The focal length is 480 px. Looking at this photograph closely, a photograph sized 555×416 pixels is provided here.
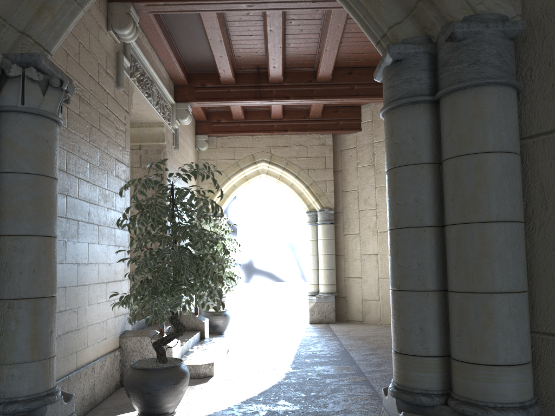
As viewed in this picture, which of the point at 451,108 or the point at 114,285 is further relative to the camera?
the point at 114,285

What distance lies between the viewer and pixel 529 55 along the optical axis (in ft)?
5.56

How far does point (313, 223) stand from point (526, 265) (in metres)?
5.96

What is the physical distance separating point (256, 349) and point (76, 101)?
3.23m

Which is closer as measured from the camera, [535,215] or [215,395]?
[535,215]

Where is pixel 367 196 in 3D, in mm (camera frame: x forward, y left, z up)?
(7269, -1366, 515)

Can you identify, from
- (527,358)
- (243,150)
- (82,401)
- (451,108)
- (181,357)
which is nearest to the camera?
(527,358)

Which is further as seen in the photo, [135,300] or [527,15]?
[135,300]

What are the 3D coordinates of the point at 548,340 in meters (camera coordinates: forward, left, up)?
(1.62, -0.91, -0.37)

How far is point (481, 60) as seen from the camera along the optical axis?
5.30 feet

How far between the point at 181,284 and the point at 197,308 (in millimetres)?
2614

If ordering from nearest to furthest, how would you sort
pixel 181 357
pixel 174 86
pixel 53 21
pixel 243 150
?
pixel 53 21
pixel 181 357
pixel 174 86
pixel 243 150

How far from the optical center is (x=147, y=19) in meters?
4.34

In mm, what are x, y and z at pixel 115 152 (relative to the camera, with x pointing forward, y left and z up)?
(3749, 1268, 608)

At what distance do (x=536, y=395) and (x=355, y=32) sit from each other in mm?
4288

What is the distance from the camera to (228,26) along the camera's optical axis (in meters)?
4.86

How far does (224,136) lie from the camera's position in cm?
754

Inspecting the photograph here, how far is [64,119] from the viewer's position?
2.87 m

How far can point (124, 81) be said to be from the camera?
13.2ft

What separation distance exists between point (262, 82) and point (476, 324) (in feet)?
16.1

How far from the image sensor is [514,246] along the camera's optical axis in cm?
158

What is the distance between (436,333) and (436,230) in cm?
37

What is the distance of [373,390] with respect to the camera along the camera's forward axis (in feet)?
11.4
